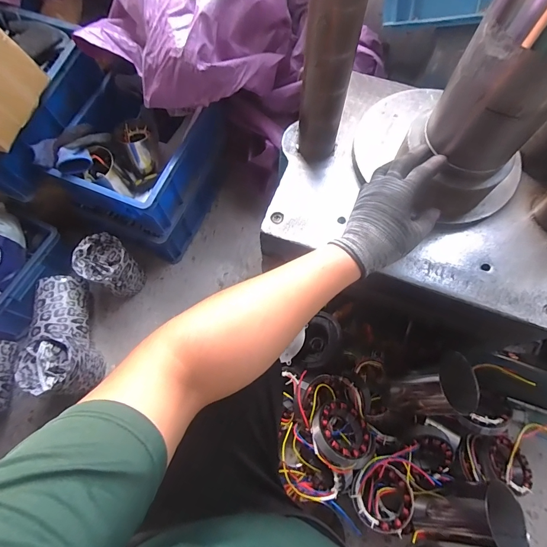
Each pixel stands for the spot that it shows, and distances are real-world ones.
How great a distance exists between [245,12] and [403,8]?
0.28 m

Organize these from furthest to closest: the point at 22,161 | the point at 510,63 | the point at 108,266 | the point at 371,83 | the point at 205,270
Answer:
the point at 205,270
the point at 108,266
the point at 22,161
the point at 371,83
the point at 510,63

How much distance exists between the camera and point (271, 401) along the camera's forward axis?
448mm

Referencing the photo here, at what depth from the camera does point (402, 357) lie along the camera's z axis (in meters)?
0.88

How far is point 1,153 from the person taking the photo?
677 mm

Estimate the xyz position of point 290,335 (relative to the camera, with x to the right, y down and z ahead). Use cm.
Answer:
(2.1, 7.3, 40.1)

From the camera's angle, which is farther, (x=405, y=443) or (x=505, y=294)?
(x=405, y=443)

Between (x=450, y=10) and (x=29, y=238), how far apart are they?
1.05 meters

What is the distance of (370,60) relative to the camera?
2.361 ft

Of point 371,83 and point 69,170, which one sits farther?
point 69,170

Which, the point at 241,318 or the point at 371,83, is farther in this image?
the point at 371,83

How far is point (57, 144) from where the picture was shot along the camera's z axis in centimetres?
77.2

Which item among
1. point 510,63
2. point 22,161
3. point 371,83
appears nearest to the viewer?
point 510,63

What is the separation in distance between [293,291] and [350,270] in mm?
83

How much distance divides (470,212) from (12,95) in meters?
0.84

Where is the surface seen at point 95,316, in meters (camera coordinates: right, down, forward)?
(-0.471, 0.114, 0.901)

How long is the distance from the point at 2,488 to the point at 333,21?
50.1cm

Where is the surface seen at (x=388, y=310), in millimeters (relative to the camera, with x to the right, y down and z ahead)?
(302, 98, 899)

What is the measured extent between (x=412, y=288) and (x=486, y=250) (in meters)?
0.38

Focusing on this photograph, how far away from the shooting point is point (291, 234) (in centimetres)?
53.6

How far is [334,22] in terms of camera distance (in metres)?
0.38

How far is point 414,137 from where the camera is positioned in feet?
1.60

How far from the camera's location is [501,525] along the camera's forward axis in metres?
0.59
